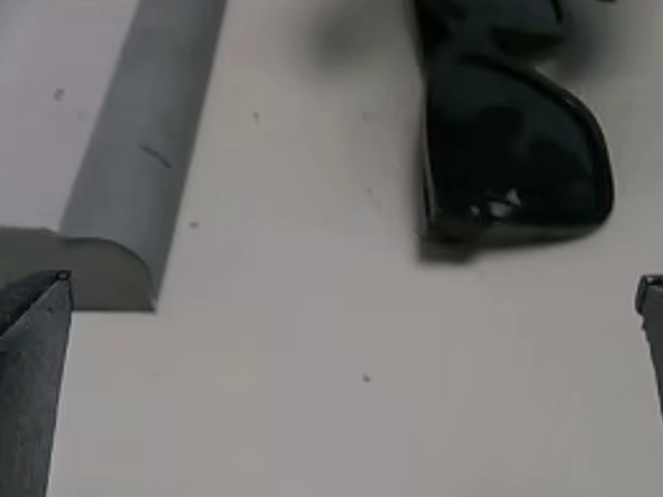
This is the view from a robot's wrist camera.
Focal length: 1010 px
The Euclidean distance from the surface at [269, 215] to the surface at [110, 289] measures 0.048 m.
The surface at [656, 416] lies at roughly 0.212 m from the camera.
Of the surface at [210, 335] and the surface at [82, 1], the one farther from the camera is the surface at [82, 1].
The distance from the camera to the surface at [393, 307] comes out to 0.237 m.
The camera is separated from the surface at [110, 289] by 0.237 m.
